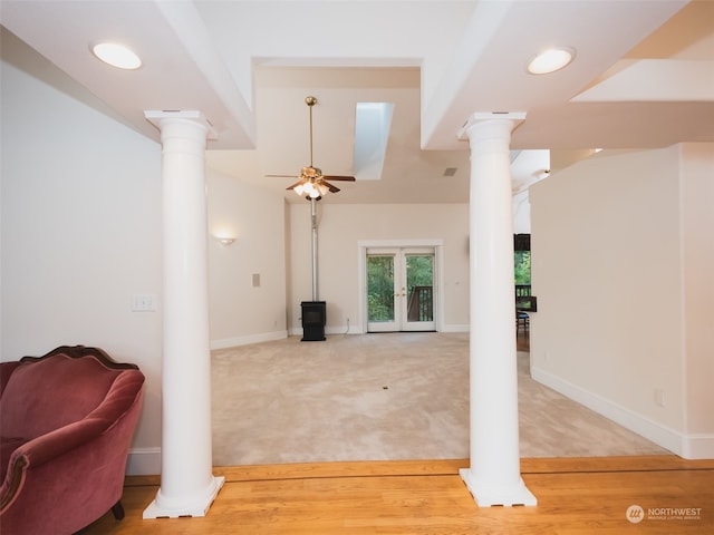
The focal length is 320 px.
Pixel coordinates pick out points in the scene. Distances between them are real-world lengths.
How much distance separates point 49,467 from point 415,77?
459cm

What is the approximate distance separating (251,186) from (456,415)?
5.36 m

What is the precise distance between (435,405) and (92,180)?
3.49m

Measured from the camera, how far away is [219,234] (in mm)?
5848

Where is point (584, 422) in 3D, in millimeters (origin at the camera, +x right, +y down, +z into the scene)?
(2016, 1382, 2867)

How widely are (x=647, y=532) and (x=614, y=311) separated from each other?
1.75 m

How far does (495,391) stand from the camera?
1.93m

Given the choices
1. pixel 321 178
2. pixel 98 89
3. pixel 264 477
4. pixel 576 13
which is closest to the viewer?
pixel 576 13

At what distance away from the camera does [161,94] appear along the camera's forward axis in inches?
64.7

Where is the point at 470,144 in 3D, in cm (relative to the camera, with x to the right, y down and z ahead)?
(74, -81, 212)

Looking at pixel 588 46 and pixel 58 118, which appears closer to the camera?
pixel 588 46

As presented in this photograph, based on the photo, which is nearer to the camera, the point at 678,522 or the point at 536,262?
the point at 678,522

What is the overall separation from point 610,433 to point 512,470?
143 cm

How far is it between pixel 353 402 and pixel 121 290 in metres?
2.35

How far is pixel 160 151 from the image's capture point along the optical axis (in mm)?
2248

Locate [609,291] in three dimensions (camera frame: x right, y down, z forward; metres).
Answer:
(2.31, 0.22, 2.96)

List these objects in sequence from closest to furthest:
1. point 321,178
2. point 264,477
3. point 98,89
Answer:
point 98,89
point 264,477
point 321,178

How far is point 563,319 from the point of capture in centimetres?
353

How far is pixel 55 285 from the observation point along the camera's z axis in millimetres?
2186

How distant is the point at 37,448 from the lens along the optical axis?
1.34m

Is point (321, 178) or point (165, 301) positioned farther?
point (321, 178)

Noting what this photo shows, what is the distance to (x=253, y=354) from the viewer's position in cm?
543

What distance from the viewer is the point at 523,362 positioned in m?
4.74
